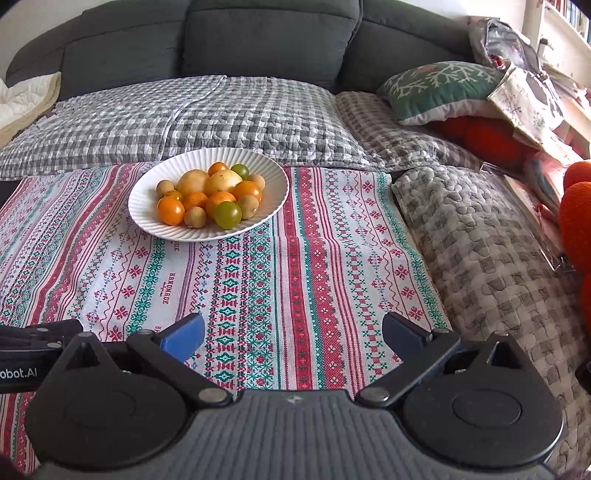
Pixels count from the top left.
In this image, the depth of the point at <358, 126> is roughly 594 millimeters.
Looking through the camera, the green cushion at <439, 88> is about 425 millimeters away.
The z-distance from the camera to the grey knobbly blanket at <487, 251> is 272 millimeters.
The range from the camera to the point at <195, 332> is 115 millimeters.
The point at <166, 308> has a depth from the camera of 254 millimeters.
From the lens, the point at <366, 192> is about 412 millimeters away.
